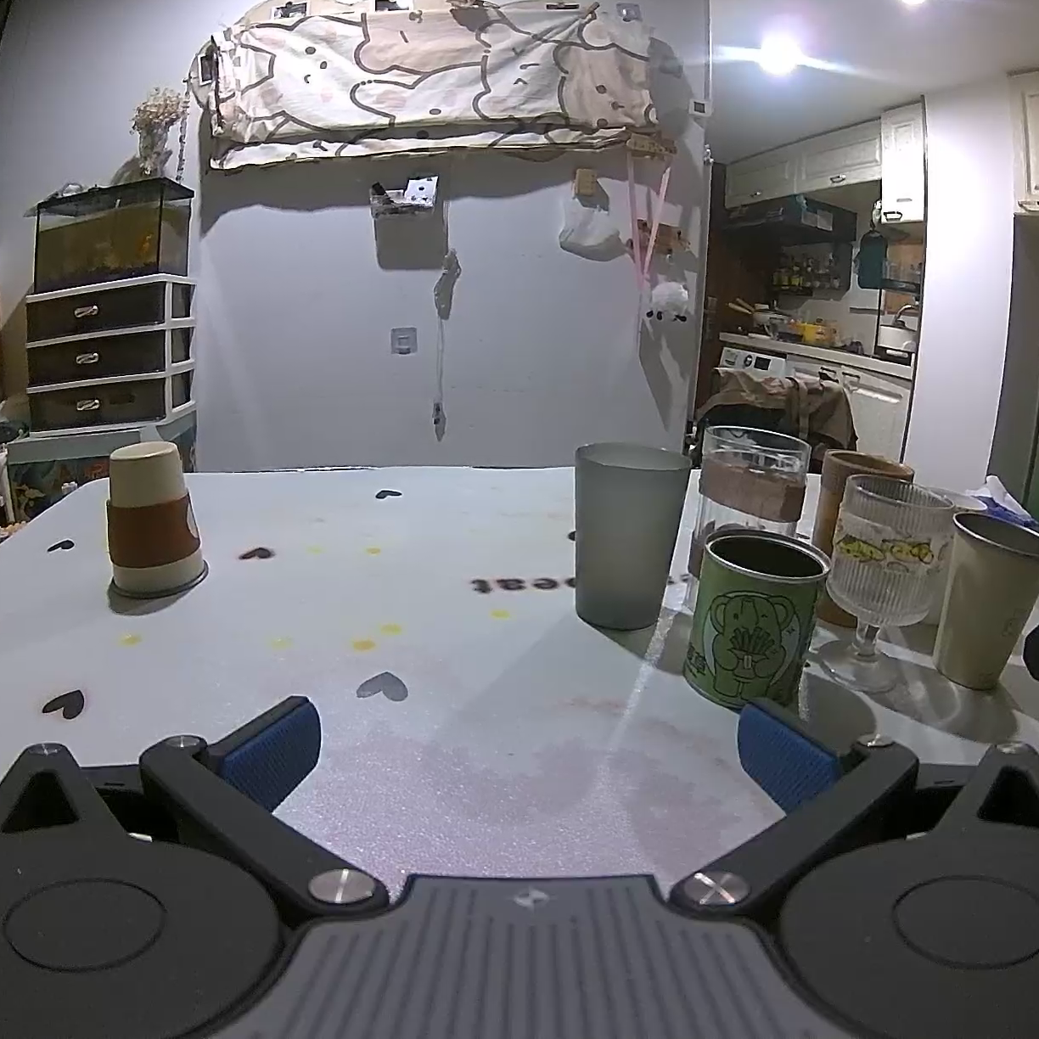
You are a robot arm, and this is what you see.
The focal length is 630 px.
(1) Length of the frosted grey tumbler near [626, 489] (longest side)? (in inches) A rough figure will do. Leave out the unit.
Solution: 5
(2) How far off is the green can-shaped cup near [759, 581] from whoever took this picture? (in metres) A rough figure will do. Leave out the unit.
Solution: 0.30
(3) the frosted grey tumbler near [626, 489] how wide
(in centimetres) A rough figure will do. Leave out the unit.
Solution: 6
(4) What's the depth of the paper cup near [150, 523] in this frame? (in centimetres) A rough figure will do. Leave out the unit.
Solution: 40
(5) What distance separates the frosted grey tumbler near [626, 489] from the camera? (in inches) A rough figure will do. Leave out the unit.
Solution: 15
